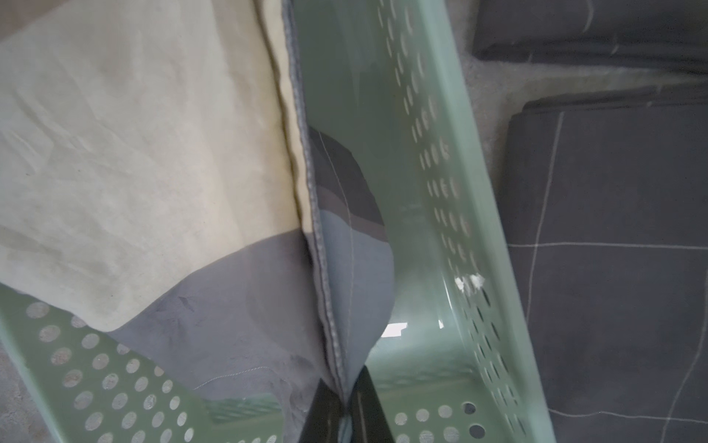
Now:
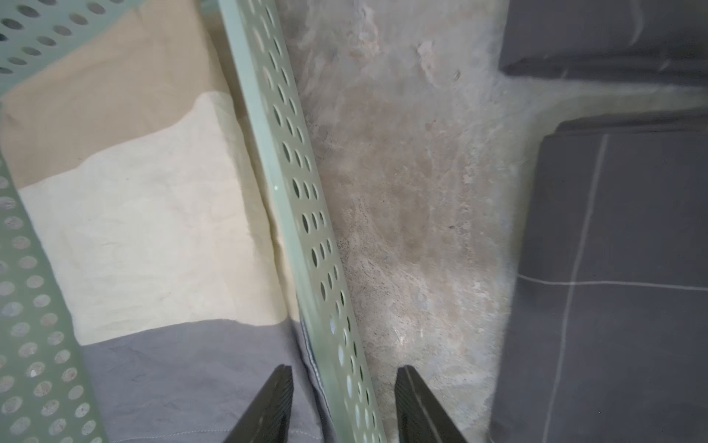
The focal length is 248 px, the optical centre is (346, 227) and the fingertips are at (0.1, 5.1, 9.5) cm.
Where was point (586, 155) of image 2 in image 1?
[546, 131]
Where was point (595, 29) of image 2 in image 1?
[554, 17]
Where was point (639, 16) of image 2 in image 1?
[591, 7]
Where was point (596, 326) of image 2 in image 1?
[556, 282]
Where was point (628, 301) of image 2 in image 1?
[582, 258]
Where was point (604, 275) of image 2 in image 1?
[562, 237]
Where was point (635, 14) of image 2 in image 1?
[588, 5]
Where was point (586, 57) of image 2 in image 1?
[550, 42]
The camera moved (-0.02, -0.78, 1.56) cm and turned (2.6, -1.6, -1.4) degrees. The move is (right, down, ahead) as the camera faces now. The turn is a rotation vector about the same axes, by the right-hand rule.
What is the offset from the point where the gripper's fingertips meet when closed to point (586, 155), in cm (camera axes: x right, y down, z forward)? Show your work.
In image 1: (546, 131)
Lens distortion: small
Corrected for the turn = (546, 131) rotated by (-2.6, 1.6, 1.4) degrees = (557, 147)
Shift in x = 557 - 586 = -29 px
Pixels from centre = 557 - 346 = 211 px
Depth = (focal length × move right - pixels from centre × move ahead) / shift = (248 × (-0.02) - 211 × 1.56) / (-29) = (-4.96 - 329.16) / (-29) = -334.12 / (-29) = 11.5 cm
Right of the camera ≈ 11.1 cm
Down from the camera ≈ -3.1 cm
From the fingertips = (right, down, depth) - fingertips = (11.1, -3.1, 11.5) - (0.1, 5.1, 9.5) = (11.0, -8.2, 2.0) cm
Between the fingers? no
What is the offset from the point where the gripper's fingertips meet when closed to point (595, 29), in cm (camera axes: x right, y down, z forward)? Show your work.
In image 1: (554, 17)
Lens distortion: small
Corrected for the turn = (554, 17) rotated by (-2.6, 1.6, 1.4) degrees = (563, 36)
Shift in x = 563 - 595 = -32 px
Pixels from centre = 563 - 346 = 217 px
Depth = (focal length × move right - pixels from centre × move ahead) / shift = (248 × (-0.02) - 217 × 1.56) / (-32) = (-4.96 - 338.52) / (-32) = -343.48 / (-32) = 10.7 cm
Right of the camera ≈ 10.7 cm
Down from the camera ≈ -8.0 cm
From the fingertips = (right, down, depth) - fingertips = (10.7, -8.0, 10.7) - (0.1, 5.1, 9.5) = (10.6, -13.1, 1.2) cm
Between the fingers? no
